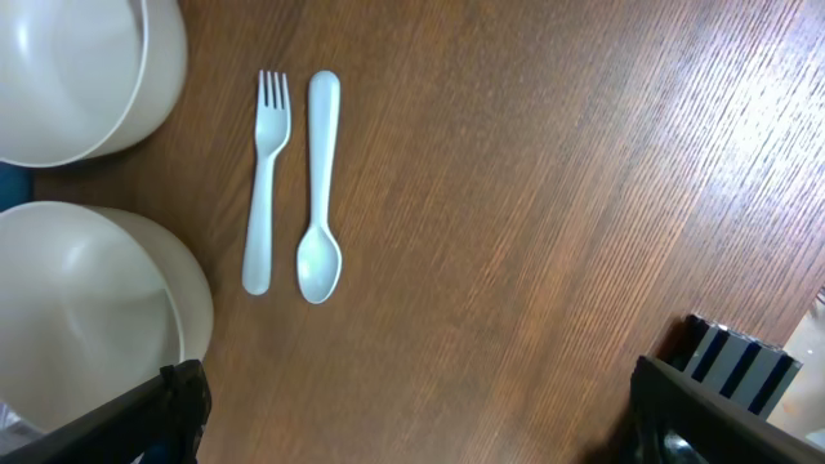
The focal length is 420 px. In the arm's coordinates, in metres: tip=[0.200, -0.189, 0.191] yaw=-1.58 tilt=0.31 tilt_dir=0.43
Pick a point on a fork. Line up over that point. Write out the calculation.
Fork: at (273, 120)
Going straight down, the gripper lands at: (450, 238)
Error right in the image ≈ -0.124 m
Error up in the image ≈ 0.081 m
Image right, in the arm's axes = (cos(yaw), sin(yaw)) = (cos(-1.58), sin(-1.58)) = (-0.009, -1.000)
Image up, in the arm's axes = (-sin(yaw), cos(yaw)) = (1.000, -0.009)
Move = error right * image right + error up * image up = -0.124 * (-0.009, -1.000) + 0.081 * (1.000, -0.009) = (0.082, 0.123) m
New position = tip + move = (0.200, -0.189) + (0.082, 0.123) = (0.282, -0.066) m
Distance to move = sqrt(0.082^2 + 0.123^2) = 0.148 m
Lined up already (within 0.02 m)? 0.148 >= 0.02, so no
